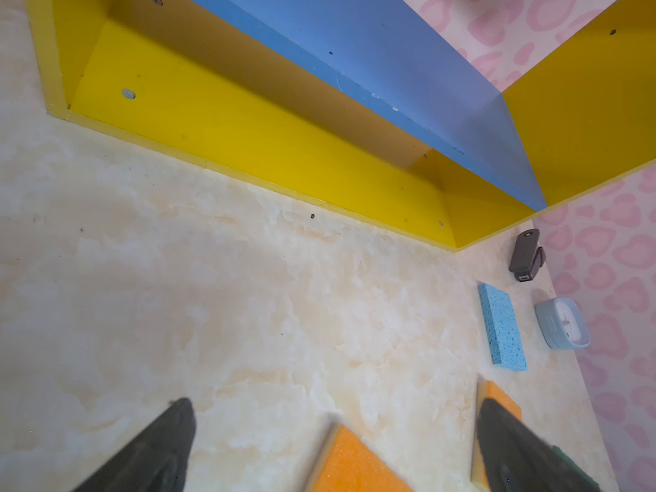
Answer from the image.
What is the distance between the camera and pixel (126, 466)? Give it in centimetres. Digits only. 6.8
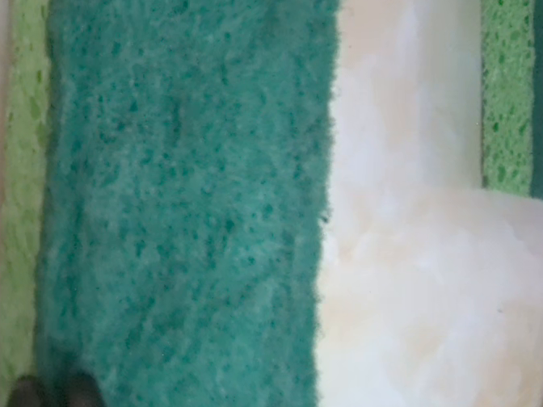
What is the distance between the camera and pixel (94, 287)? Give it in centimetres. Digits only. 9.6
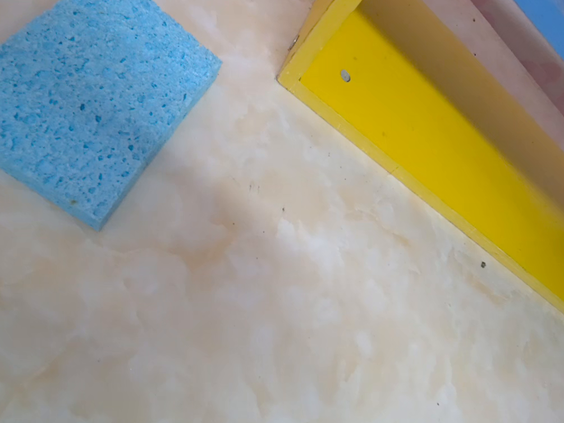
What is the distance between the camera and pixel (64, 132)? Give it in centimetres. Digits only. 18.0
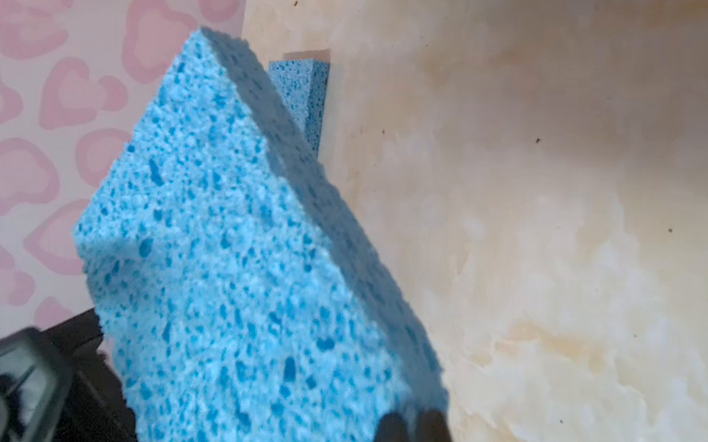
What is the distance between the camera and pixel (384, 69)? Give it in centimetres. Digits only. 34.9
